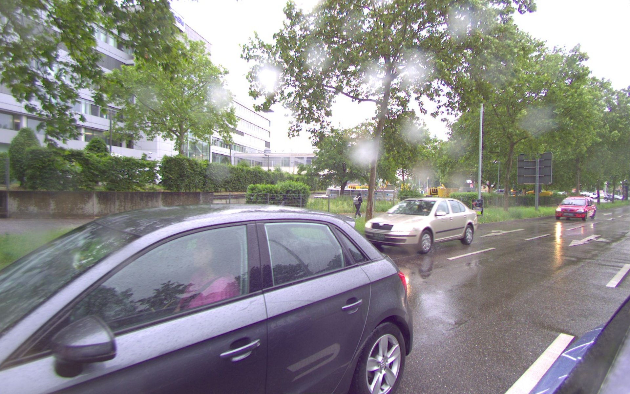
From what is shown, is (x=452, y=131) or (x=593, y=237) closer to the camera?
(x=593, y=237)

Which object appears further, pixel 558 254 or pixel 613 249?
pixel 613 249

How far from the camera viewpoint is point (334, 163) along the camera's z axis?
34.8 metres

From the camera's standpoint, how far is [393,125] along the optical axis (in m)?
15.4

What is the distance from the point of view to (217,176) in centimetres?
2137

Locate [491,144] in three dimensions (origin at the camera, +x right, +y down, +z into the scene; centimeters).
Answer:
(1257, -326, 2266)

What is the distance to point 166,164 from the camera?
17.2 meters

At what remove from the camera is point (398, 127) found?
17.2 meters

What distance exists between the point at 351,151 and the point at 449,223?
23.6 meters

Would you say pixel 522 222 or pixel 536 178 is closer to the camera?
pixel 522 222

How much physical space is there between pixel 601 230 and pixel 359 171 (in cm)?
1973

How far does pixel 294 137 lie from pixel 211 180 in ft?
28.4

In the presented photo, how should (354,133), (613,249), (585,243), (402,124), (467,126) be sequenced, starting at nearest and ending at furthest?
(613,249), (585,243), (402,124), (467,126), (354,133)

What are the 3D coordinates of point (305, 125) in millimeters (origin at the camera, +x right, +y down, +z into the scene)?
(-226, -2936, 14652)

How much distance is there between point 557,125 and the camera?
2342 cm

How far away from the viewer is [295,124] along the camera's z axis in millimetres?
13792

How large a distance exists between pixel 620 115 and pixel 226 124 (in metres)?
41.0

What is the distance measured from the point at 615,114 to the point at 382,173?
999 inches

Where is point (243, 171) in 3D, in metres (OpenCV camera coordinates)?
(-5.15, -1.59, 24.94)

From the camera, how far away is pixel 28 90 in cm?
681

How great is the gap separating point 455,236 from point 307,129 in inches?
316

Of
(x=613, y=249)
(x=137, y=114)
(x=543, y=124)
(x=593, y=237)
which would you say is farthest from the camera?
(x=137, y=114)

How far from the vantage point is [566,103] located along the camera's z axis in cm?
1986
